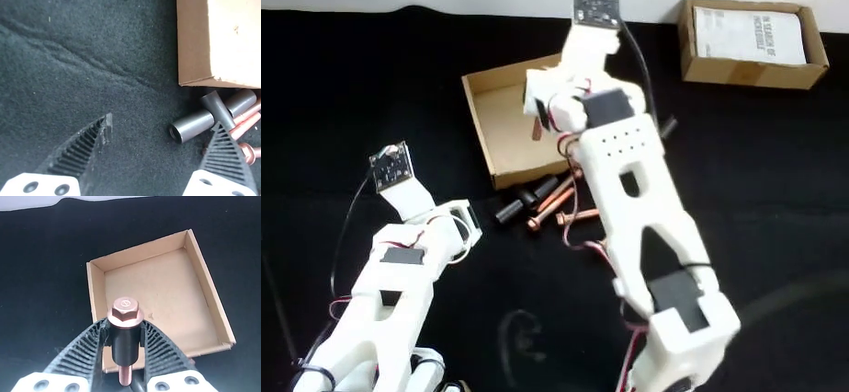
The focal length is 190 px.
Operator: Range to the black sleeve at (125,347), in cm?
Robot: 12.5 cm
Operator: Is the point at (223,326) farther from the camera than the point at (101,277), or is it the other way around?
Robot: the point at (101,277)
Operator: What's the distance to the open cardboard box at (163,290) from the camera position, in cm?
Robot: 27.1 cm
Operator: does the point at (9,284) sit further than 55 cm away from the lens
Return a boolean.
Robot: false
